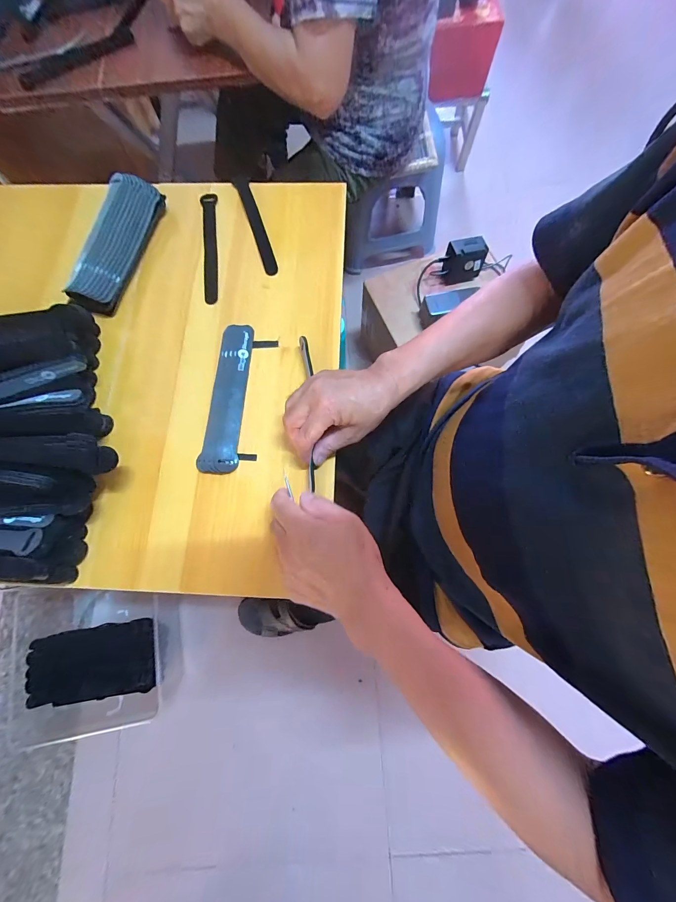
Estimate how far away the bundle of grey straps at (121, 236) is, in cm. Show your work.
Edge pixels: (146, 181), (84, 308)
Real size: about 19.9 cm
Size in the image = sqrt((146 - 84)^2 + (308 - 181)^2) = 141 px
Focal length: about 330 px
Depth = focal length * real size / size in the image = 330 * 19.9 / 141 = 46.6 cm
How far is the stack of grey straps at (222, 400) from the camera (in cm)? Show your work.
Edge pixels: (245, 325), (214, 474)
Real size: about 19.5 cm
Size in the image = sqrt((245 - 214)^2 + (474 - 325)^2) = 152 px
Depth = focal length * real size / size in the image = 330 * 19.5 / 152 = 42.3 cm
